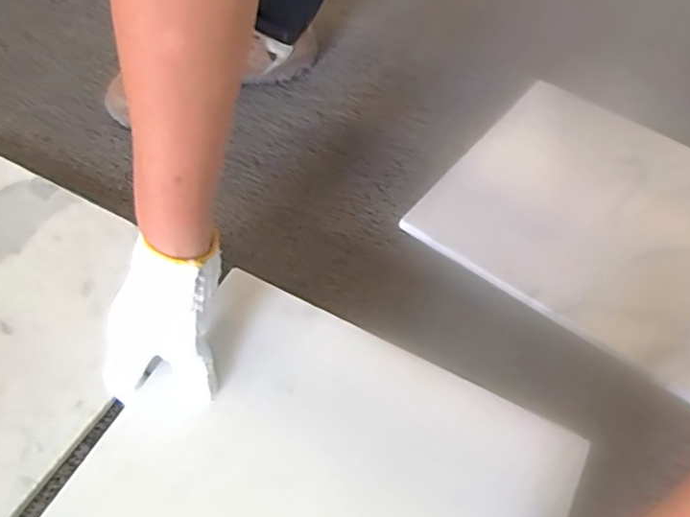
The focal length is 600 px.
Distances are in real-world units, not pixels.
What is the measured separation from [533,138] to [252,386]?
43.0 centimetres

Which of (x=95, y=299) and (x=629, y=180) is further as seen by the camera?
(x=629, y=180)

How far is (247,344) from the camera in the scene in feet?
1.497

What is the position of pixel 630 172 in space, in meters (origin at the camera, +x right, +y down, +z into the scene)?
(0.296, -0.088, 0.652)

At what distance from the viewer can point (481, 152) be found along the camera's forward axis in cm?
65.9

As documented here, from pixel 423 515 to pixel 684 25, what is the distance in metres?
1.272

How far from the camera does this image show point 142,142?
34.4 centimetres

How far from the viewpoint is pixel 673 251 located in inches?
22.40

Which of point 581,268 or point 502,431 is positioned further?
point 581,268

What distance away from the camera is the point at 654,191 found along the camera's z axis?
631mm

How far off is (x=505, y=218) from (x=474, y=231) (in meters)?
0.039

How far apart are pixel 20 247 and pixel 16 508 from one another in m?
0.238

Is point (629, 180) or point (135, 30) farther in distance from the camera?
point (629, 180)

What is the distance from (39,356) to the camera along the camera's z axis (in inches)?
17.97

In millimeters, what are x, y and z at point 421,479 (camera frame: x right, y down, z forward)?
(53, 154, 412)

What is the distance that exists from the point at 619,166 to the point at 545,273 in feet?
0.606

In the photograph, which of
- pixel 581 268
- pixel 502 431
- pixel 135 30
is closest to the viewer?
pixel 135 30

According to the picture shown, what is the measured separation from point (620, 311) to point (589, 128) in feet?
0.842

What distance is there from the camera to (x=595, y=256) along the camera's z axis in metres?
0.573

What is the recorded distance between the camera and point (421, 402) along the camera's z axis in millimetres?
440

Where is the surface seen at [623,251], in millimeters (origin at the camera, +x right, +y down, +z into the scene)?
(258, -5, 578)

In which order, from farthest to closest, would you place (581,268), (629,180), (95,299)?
(629,180)
(581,268)
(95,299)

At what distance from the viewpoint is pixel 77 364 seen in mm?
454
